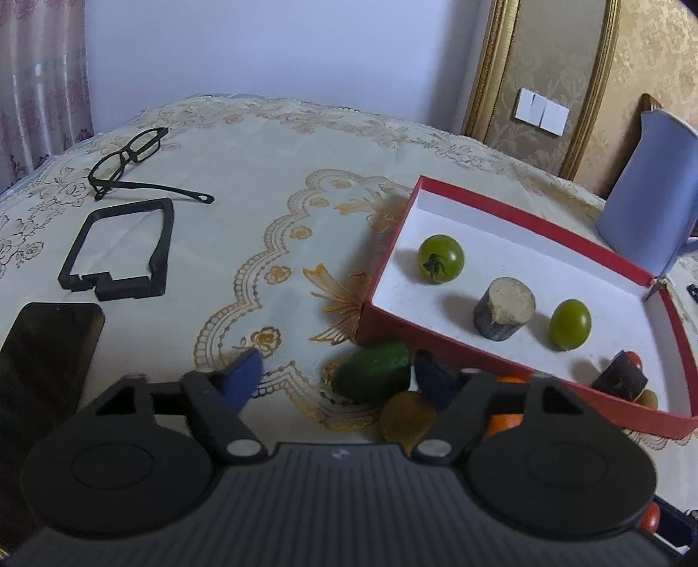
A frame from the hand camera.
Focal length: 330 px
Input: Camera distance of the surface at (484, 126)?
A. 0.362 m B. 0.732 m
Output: B. 0.732 m
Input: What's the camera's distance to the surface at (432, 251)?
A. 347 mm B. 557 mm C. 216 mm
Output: C. 216 mm
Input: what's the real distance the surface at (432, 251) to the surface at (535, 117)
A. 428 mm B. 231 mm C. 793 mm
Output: C. 793 mm
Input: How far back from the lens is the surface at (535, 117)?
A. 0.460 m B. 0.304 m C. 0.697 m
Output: C. 0.697 m
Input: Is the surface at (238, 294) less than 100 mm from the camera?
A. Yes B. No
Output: B. No
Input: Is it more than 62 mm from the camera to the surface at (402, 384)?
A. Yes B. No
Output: A. Yes
